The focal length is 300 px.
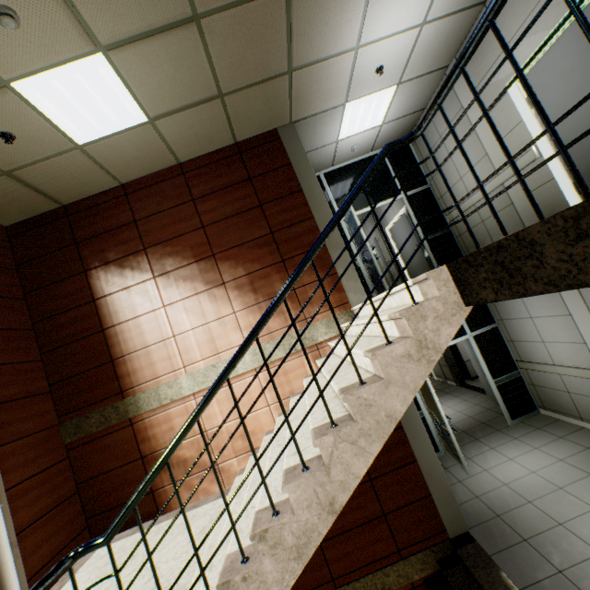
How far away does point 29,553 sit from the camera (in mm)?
3389

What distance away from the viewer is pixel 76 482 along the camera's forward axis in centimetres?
430

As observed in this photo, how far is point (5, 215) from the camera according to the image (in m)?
4.57

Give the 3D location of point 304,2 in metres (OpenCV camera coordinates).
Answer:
(0.11, -3.24, 3.26)

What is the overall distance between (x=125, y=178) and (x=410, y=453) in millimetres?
6143

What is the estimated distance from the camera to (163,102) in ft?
12.4

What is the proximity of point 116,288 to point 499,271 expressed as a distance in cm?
501

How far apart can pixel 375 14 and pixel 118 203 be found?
15.0 ft

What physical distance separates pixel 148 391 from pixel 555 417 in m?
7.62

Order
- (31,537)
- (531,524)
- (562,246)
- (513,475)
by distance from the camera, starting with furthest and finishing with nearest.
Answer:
(513,475) → (531,524) → (31,537) → (562,246)

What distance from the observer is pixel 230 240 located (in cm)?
477

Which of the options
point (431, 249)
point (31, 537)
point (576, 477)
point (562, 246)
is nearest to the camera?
point (562, 246)

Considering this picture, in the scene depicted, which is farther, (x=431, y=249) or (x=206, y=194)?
(x=206, y=194)

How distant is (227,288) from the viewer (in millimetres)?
4672

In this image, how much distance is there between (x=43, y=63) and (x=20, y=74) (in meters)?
0.26

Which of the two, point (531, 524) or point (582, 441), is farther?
point (582, 441)

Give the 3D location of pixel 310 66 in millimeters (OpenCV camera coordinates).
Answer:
(211, -3166, 4094)

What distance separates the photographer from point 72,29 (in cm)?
272

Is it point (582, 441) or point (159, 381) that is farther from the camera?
point (582, 441)

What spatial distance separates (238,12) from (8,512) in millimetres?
6038

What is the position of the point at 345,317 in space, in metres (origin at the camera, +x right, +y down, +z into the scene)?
(0.78, 0.35, 4.57)

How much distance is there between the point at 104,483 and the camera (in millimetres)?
4301

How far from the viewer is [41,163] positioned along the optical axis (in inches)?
155
